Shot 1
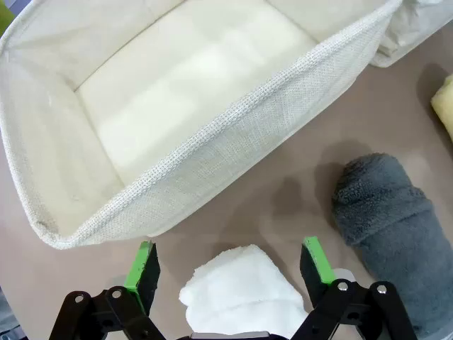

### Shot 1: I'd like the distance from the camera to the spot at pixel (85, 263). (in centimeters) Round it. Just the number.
26

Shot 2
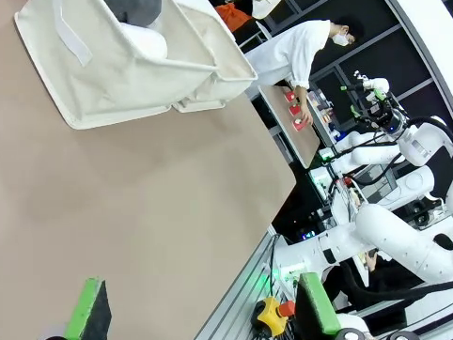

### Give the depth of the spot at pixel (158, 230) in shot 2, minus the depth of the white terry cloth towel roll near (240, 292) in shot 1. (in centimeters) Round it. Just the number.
29

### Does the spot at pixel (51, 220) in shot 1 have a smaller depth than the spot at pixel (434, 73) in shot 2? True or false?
True.

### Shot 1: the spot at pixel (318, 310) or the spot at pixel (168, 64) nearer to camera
spot at pixel (318, 310)

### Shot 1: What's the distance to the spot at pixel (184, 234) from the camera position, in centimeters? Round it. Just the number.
24

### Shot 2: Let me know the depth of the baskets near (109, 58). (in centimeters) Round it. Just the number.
36

